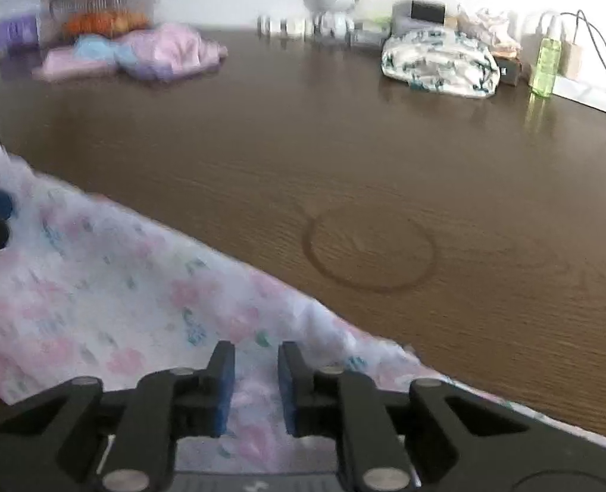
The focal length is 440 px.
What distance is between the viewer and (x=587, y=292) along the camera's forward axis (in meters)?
0.229

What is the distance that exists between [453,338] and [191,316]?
120mm

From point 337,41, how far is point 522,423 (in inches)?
29.66

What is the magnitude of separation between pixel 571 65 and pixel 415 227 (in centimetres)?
53.6

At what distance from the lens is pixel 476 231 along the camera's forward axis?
0.272 metres

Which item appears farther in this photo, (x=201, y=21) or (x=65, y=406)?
(x=201, y=21)

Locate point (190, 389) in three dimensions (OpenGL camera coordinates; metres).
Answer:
(-0.025, -0.032, -0.094)

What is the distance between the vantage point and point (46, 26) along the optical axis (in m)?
0.792

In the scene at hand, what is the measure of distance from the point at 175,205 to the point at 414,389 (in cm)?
22.3

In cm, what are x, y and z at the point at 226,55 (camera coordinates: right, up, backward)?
(-11.0, 28.6, -61.7)

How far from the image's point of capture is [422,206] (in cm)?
29.3

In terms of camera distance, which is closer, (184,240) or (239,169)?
(184,240)

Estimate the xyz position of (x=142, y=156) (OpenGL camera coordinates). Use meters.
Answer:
(-0.127, 0.072, -0.335)

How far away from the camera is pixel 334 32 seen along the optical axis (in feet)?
2.347

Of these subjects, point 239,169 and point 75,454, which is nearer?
point 75,454

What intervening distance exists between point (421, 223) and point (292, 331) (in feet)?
0.498

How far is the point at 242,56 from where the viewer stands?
0.620m

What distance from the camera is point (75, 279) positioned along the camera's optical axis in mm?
195

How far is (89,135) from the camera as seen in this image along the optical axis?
1.218 ft

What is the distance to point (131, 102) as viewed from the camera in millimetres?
444

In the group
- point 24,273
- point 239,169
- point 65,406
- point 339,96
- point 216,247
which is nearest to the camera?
point 65,406

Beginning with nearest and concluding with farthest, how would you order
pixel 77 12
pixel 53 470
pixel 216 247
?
pixel 53 470 < pixel 216 247 < pixel 77 12

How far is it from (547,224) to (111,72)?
1.856 ft
